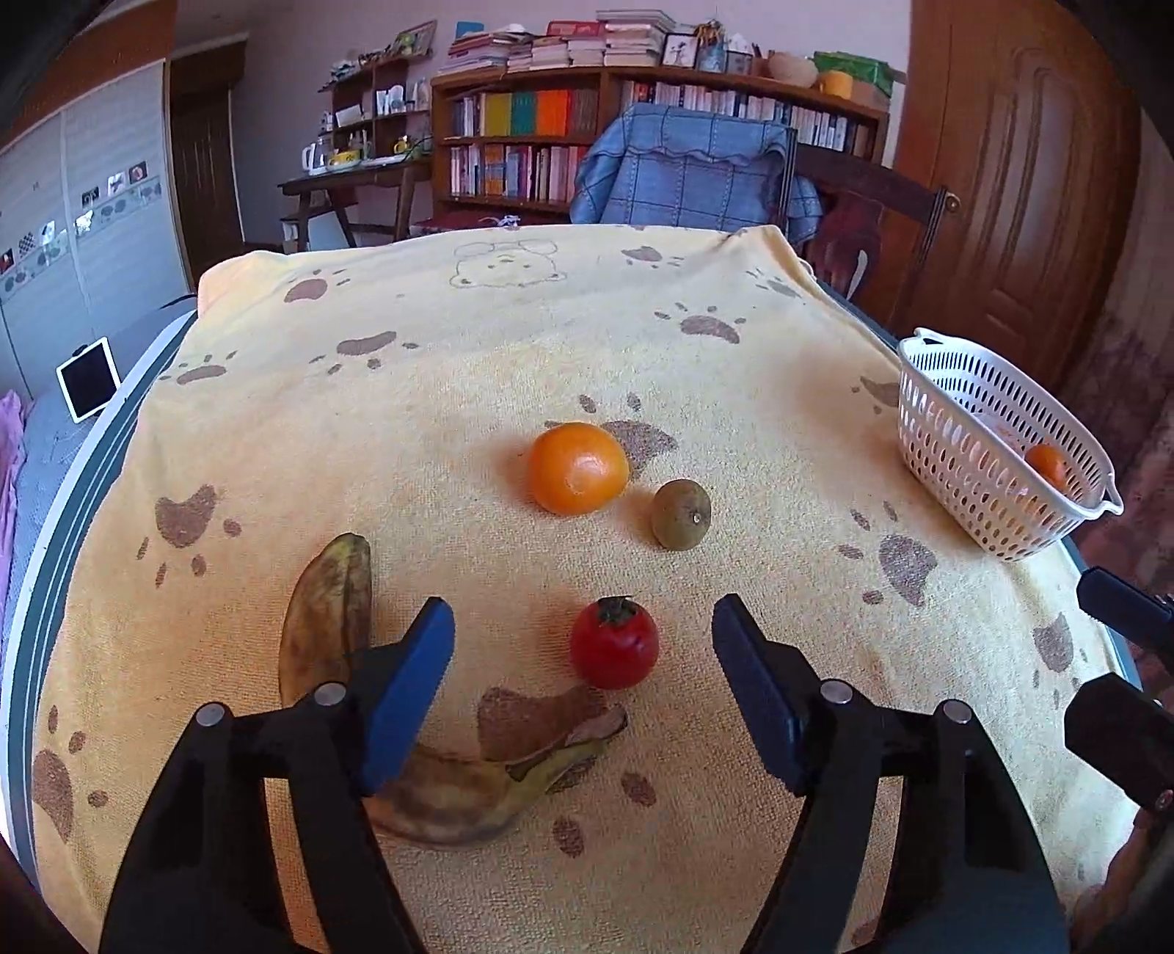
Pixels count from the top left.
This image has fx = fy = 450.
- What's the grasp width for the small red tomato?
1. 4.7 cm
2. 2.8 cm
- 2
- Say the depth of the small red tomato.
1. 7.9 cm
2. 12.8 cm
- 2
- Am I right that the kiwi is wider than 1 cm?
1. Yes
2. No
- 1
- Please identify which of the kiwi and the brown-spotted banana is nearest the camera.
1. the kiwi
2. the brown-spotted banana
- 2
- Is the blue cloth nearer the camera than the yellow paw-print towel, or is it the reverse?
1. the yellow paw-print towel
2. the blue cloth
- 1
